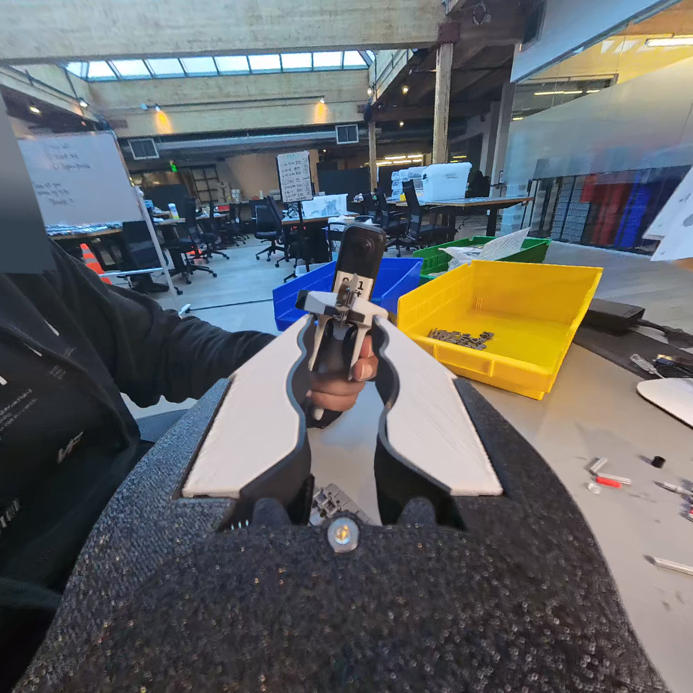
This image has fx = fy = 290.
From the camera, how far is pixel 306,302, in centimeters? 21.3 cm
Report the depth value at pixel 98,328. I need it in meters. 0.336 m
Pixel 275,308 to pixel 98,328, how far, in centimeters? 25.7 cm
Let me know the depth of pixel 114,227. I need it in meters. 2.846 m
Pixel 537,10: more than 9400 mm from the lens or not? no
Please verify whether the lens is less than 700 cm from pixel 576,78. yes
